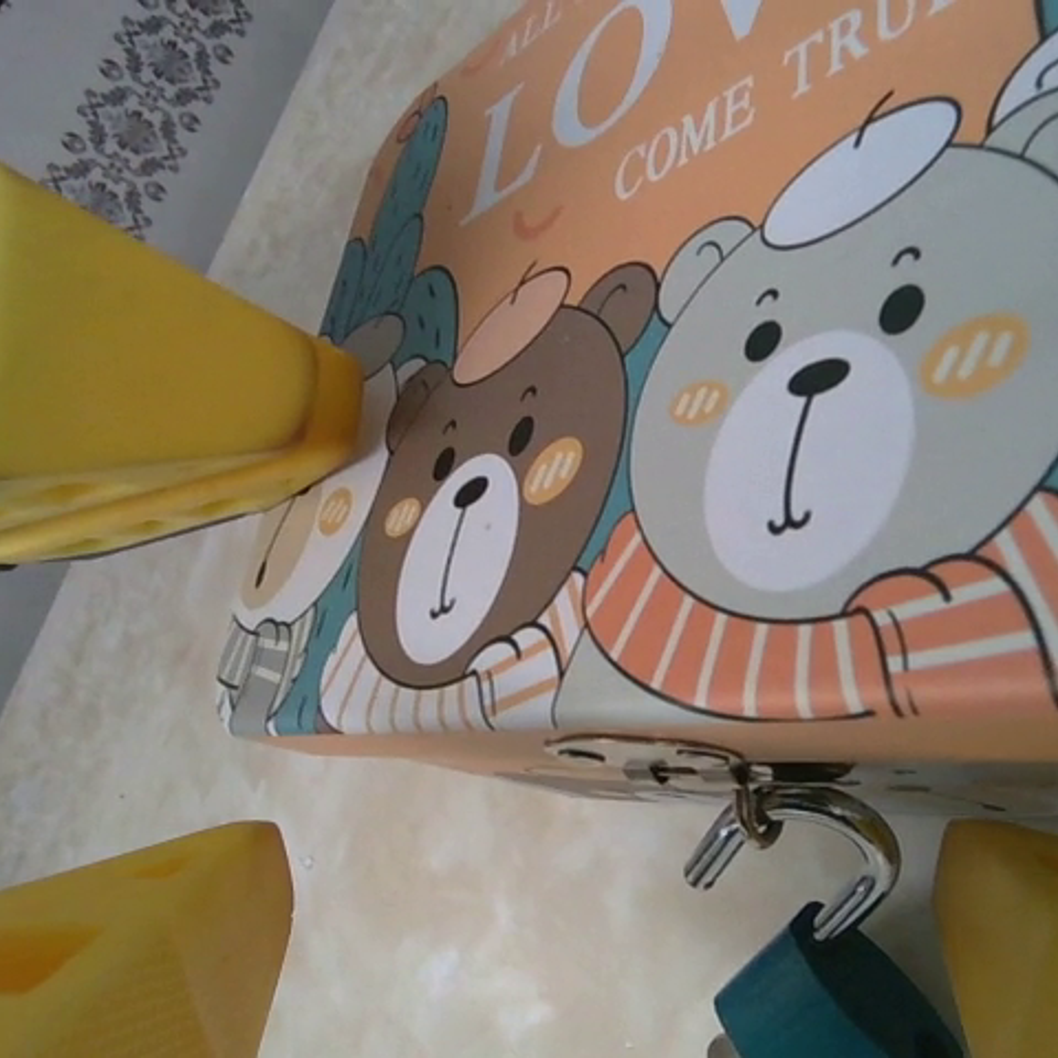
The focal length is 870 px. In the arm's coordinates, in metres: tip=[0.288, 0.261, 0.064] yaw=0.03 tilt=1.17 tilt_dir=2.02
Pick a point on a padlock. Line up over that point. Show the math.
Padlock: pixel (829, 1008)
Where the gripper would land: (796, 901)
Offset right in the image ≈ 0.006 m
Offset up in the image ≈ -0.013 m
Image right, in the arm's axes = (cos(yaw), sin(yaw)) = (cos(0.03), sin(0.03)) = (1.000, 0.030)
Image up, in the arm's axes = (-sin(yaw), cos(yaw)) = (-0.030, 1.000)
Move = offset right · image right + offset up · image up = 0.006 · (1.000, 0.030) + (-0.013) · (-0.030, 1.000) = (0.006, -0.013) m
Target = tip + move = (0.288, 0.261) + (0.006, -0.013) = (0.294, 0.248) m
Distance to move = √(0.006² + (-0.013)²) = 0.014 m
Lined up already (within 0.02 m)? 0.014 < 0.02, so yes
